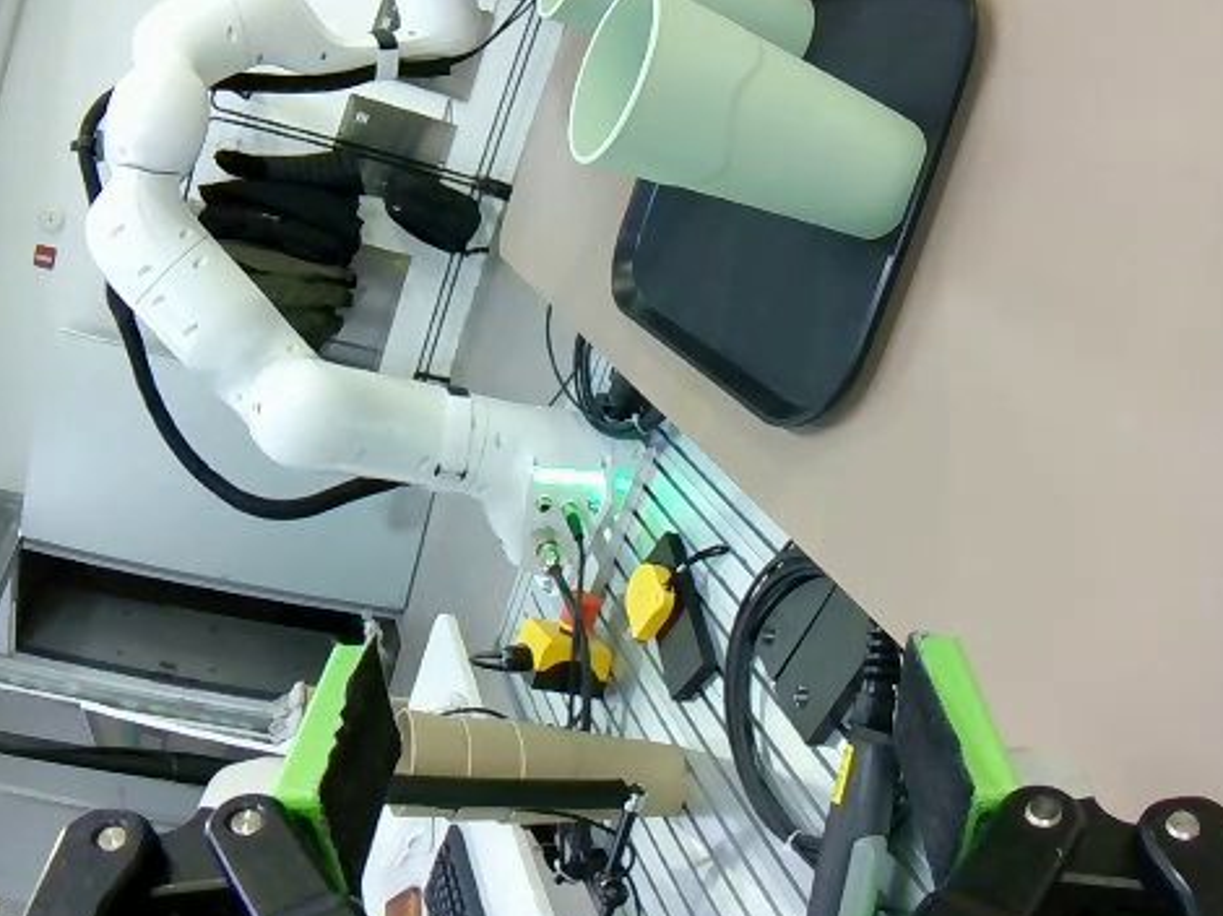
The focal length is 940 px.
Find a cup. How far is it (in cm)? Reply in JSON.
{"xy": [696, 102], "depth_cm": 37.5}
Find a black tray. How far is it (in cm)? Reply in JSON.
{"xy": [768, 303], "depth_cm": 54.7}
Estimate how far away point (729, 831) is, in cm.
70.1
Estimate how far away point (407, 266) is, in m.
4.424
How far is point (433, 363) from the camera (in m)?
4.622
